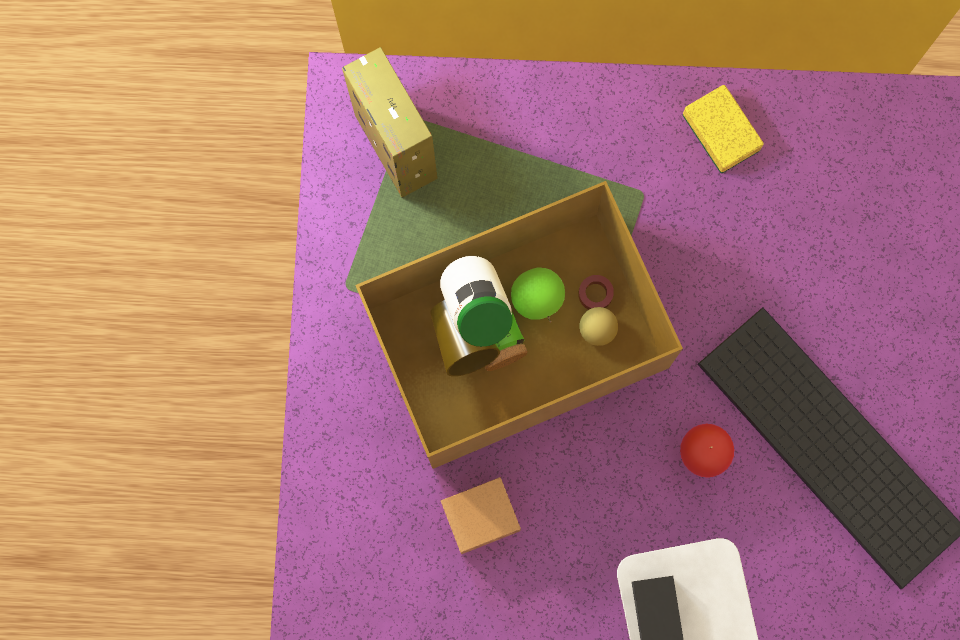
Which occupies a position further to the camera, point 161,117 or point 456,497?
point 161,117

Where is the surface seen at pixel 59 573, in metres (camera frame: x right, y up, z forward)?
(-0.858, -0.517, 3.151)

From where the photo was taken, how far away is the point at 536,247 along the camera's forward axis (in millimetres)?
2320

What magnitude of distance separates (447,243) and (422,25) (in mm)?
657

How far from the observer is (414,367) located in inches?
90.06

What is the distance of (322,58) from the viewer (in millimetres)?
2385

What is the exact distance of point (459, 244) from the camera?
84.67 inches

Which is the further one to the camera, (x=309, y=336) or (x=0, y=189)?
(x=0, y=189)

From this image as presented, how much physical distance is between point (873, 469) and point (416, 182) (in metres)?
0.79

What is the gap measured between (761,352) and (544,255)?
352 millimetres

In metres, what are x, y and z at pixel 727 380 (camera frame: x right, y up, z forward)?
(0.364, -0.089, 2.271)

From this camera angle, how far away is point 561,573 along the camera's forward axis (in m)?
2.23

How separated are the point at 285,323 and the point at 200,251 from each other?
0.24m

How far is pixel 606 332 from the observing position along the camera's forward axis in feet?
7.36

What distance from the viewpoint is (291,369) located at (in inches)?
90.31

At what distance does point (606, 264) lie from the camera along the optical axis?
2315 millimetres

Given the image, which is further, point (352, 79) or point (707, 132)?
point (707, 132)
